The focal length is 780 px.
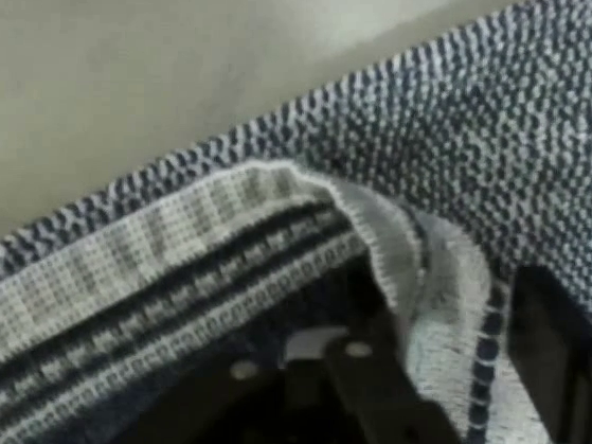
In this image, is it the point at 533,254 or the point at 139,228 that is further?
the point at 533,254

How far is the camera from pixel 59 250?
0.161 metres

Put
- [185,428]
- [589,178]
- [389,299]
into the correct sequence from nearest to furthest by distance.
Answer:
[185,428], [389,299], [589,178]

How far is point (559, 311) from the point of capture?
144 mm

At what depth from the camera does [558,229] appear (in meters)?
0.183

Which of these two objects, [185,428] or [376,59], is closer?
[185,428]

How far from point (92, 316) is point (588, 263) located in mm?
117

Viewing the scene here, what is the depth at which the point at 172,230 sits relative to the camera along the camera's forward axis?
16.3 centimetres

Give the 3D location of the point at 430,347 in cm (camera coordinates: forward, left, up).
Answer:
(17.0, -3.0, -2.8)

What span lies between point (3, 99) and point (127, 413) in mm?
74

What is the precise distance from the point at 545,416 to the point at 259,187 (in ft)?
0.239

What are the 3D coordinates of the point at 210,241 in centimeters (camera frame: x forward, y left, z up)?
(16.4, 1.8, -0.4)

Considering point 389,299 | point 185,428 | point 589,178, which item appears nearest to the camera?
point 185,428

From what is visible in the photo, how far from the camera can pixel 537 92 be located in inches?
6.91

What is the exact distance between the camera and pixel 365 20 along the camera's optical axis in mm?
184

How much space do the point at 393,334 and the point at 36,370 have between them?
7.6cm

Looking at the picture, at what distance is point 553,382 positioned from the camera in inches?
5.63

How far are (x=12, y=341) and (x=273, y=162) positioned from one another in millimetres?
65

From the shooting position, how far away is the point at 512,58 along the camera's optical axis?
0.571 feet

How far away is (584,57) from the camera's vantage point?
17.6 centimetres

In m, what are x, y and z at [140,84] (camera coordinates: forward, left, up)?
(0.176, 0.035, 0.031)

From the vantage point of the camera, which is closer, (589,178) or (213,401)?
(213,401)

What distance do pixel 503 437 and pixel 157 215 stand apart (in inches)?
3.75
